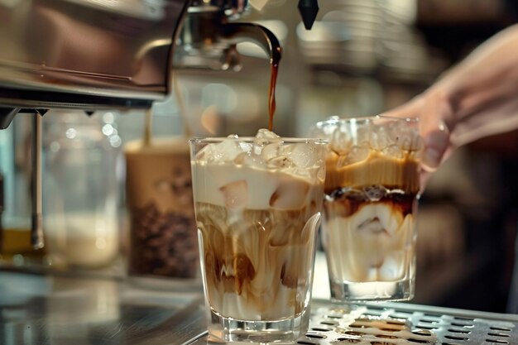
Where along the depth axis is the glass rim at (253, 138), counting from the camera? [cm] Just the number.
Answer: 69.4
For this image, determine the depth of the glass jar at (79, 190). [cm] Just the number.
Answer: 108.4
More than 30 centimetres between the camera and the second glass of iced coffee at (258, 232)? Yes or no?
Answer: yes
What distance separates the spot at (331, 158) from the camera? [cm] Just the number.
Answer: 76.7
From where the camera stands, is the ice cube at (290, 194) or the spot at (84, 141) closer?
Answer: ice cube at (290, 194)
